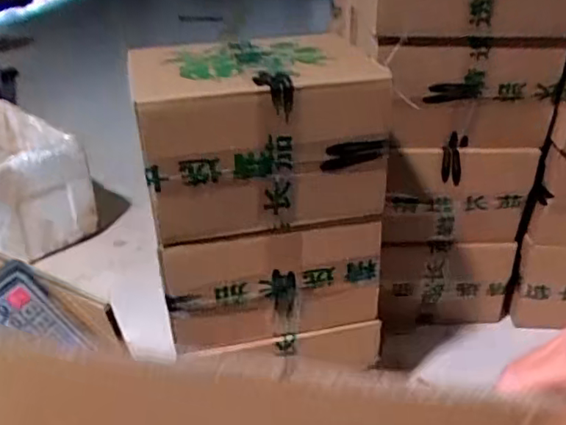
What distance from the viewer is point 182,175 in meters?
0.649

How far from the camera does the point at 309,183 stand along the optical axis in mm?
697

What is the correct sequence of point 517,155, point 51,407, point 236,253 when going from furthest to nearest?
point 517,155 > point 236,253 > point 51,407

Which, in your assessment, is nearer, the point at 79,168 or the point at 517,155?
the point at 517,155

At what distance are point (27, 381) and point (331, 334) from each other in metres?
0.579

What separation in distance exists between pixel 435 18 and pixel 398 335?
564 millimetres

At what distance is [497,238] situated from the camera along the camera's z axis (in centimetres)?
100.5

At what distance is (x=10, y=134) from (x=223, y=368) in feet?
3.174

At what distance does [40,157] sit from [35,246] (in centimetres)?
20.1

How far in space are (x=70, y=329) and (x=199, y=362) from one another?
9.41 inches

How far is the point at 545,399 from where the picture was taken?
26.2 cm

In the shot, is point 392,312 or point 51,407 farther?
point 392,312

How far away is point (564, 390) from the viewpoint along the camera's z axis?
26.0cm

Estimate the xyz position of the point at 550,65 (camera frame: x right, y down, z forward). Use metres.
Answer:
(0.403, -0.222, 0.875)

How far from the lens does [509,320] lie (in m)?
1.086

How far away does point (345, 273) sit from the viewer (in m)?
0.783

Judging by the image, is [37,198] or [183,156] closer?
[183,156]

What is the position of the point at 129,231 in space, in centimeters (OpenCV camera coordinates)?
(-34.9, 4.4, 132.7)

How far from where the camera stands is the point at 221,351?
789 mm

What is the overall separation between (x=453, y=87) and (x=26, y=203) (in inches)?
34.20

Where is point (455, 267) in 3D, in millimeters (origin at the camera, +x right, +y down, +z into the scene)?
(306, 97, 1028)

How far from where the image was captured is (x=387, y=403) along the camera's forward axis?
0.882 ft

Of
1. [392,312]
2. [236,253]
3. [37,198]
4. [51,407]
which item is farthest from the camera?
[37,198]
